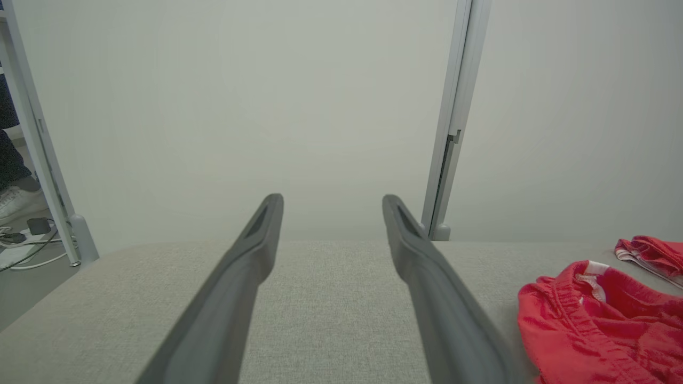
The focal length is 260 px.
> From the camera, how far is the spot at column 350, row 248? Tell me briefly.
Approximately 41.7 cm.
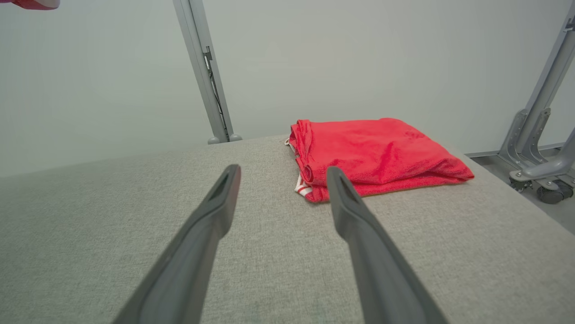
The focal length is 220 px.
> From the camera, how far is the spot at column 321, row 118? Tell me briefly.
Approximately 69.8 cm.
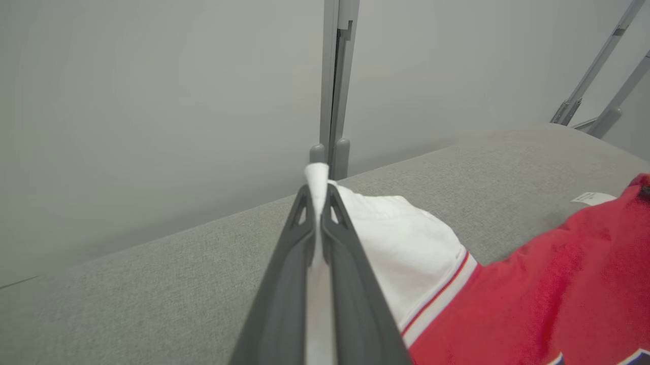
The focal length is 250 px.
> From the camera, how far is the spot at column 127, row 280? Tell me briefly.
Approximately 22.5 cm.
